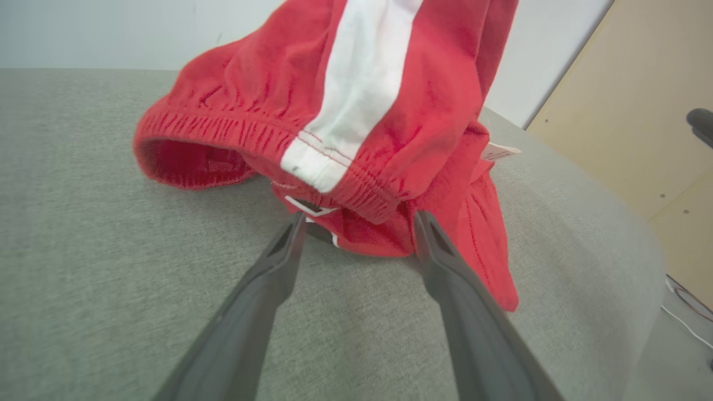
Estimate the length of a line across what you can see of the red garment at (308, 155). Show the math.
Real size ≈ 18.5 cm
Opposite edges: (136, 155), (479, 155)
Size in pixels = 479 - 136 = 343 px
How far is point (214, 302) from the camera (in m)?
0.12
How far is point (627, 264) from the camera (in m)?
0.27
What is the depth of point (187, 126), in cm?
11.8
